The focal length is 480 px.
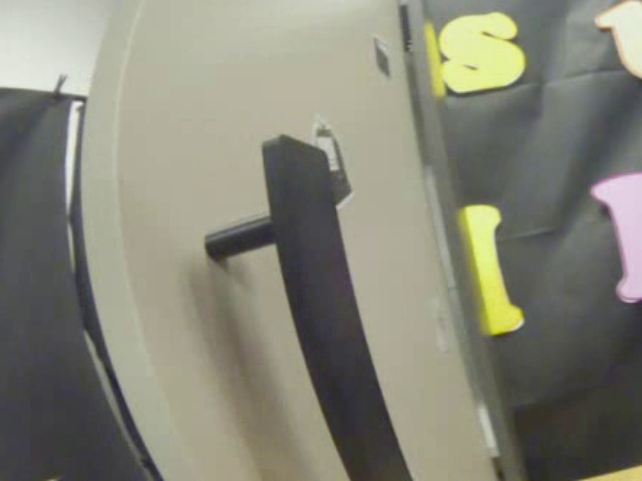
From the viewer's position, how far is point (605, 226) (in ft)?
2.829

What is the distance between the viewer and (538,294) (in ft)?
2.959

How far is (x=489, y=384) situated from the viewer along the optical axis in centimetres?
41.6

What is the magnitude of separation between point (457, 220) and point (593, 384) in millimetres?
709

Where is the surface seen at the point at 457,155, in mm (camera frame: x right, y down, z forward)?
(287, -216, 993)

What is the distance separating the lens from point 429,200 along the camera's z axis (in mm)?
448

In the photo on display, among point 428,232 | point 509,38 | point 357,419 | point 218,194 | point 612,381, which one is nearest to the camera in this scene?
point 357,419

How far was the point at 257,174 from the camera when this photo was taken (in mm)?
205

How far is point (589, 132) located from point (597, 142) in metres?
0.034

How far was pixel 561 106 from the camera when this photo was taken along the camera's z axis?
93.4 cm

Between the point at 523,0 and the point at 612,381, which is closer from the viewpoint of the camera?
the point at 612,381

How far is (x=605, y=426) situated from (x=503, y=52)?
1050 millimetres

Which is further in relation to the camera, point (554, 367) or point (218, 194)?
point (554, 367)

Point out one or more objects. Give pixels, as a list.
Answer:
- long dark handle (331, 351)

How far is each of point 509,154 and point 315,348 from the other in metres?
0.942

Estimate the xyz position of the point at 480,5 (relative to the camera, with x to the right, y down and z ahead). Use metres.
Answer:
(0.327, -0.724, 1.058)

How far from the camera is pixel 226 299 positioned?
0.168 m

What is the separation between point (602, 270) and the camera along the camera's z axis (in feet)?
2.805
